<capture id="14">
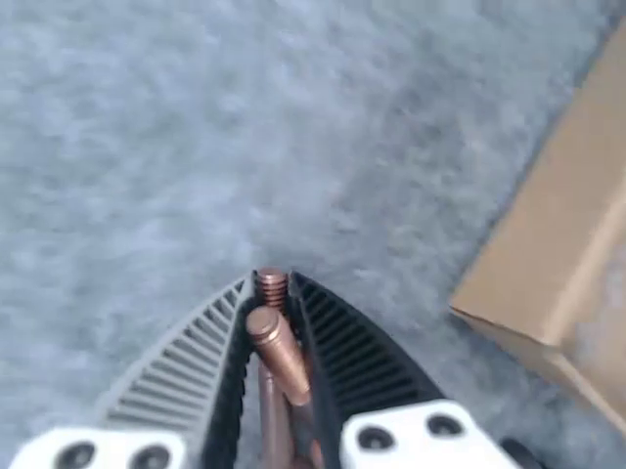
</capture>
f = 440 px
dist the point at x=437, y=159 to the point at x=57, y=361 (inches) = 5
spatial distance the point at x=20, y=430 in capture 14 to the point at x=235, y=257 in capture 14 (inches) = 3
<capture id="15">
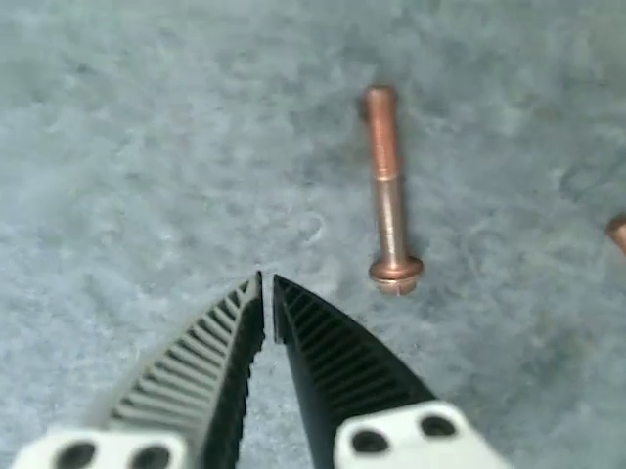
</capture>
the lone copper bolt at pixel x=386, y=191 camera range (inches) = 6
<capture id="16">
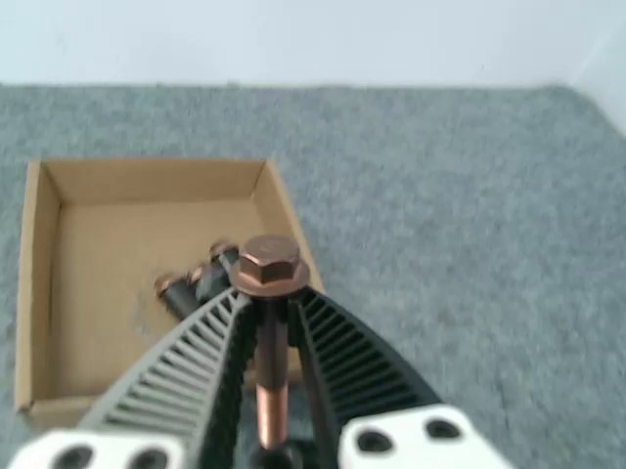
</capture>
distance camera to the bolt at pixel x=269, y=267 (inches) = 4
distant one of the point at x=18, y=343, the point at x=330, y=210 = point at x=330, y=210
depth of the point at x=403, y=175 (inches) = 15
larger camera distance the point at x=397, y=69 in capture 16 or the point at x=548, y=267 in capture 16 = point at x=397, y=69 in capture 16
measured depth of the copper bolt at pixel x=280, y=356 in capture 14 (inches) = 4
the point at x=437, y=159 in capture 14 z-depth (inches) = 5
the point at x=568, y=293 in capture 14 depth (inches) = 4
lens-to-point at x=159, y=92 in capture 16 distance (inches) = 15
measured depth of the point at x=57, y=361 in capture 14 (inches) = 5
